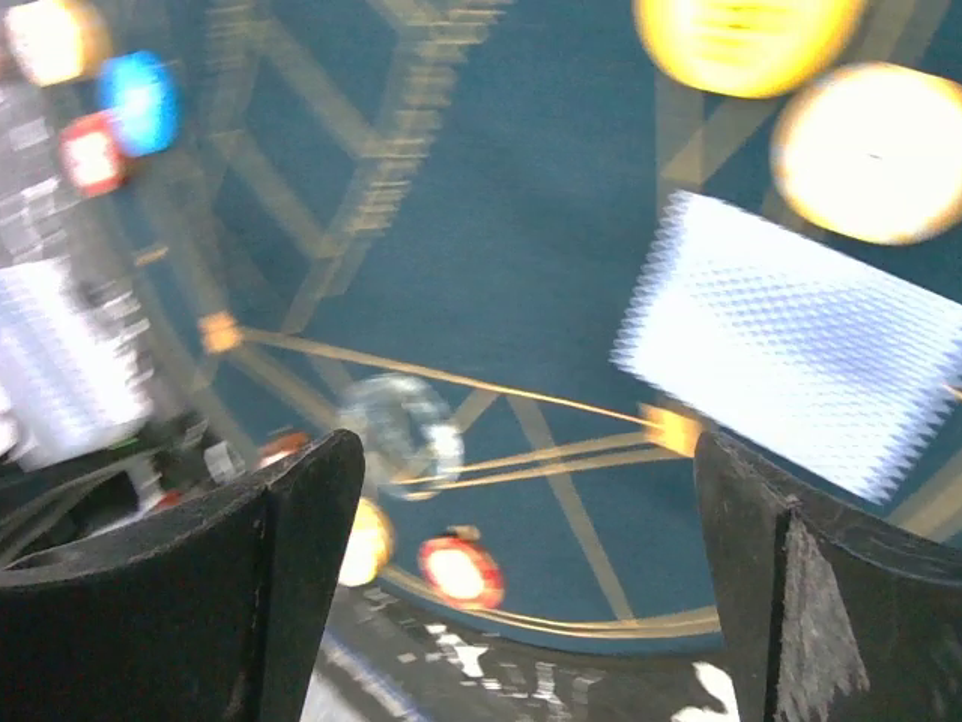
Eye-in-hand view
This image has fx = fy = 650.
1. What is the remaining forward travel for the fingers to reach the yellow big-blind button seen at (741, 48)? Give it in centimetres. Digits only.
9.6
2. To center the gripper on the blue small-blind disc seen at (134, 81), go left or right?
left
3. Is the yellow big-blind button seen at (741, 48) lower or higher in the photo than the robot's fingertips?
higher
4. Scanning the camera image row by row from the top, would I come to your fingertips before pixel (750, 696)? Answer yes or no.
yes
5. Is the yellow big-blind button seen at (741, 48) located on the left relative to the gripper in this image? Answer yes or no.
no
